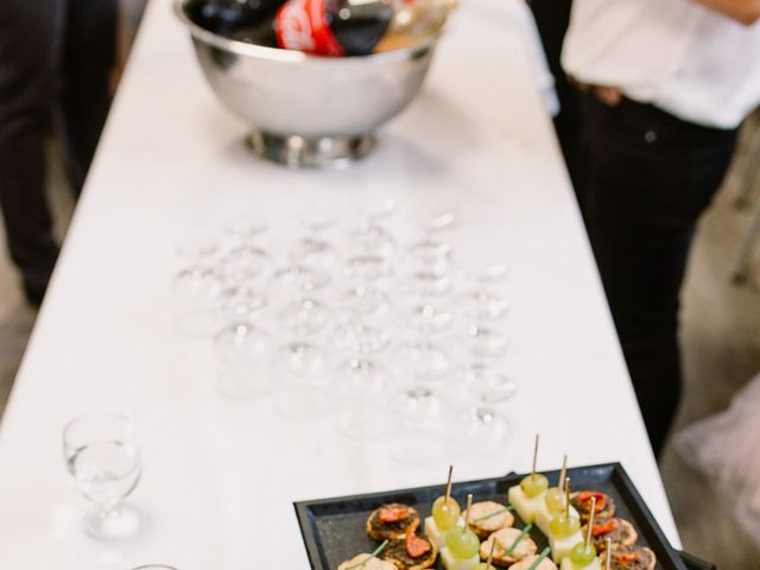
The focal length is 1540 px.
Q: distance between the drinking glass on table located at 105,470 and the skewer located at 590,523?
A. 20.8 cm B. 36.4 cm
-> B
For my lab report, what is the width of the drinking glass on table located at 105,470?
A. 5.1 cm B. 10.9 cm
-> A
